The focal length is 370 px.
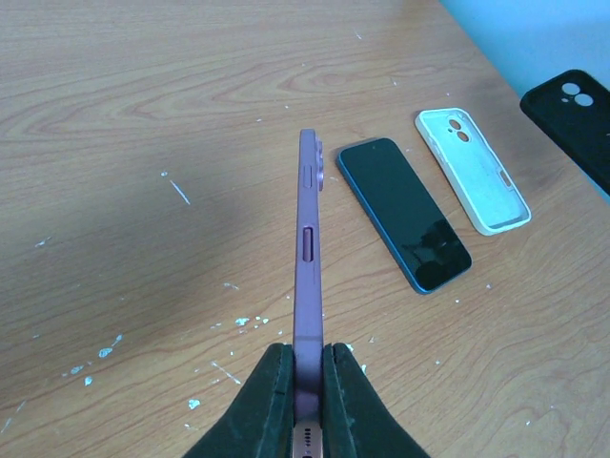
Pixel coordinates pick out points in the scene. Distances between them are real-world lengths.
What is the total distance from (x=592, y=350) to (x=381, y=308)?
0.222 metres

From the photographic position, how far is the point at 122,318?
22.6cm

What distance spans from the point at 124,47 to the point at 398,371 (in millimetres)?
349

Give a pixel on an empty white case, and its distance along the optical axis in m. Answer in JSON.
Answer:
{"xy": [472, 170], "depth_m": 0.400}

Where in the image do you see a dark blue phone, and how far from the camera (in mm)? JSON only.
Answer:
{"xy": [405, 215], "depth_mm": 332}

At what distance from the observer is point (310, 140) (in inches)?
6.25

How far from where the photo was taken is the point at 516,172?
16.96 inches

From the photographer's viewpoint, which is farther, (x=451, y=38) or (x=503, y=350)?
(x=451, y=38)

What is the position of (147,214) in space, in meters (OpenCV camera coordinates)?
(-0.108, -0.011, 0.261)

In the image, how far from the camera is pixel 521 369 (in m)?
0.307

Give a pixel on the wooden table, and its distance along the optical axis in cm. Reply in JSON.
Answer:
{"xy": [143, 114], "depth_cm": 29.6}

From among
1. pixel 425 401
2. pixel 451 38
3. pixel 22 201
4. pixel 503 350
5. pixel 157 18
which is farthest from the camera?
pixel 451 38

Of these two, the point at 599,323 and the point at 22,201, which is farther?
the point at 599,323

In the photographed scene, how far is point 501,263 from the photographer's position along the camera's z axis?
0.355 metres

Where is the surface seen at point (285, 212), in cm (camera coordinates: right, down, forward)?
(-1.3, -1.4, 30.0)

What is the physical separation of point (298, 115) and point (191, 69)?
10.6cm

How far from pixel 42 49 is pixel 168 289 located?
0.732 feet

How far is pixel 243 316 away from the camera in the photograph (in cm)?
25.1

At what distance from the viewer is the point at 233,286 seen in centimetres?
25.8

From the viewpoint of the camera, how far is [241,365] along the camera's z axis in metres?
0.236
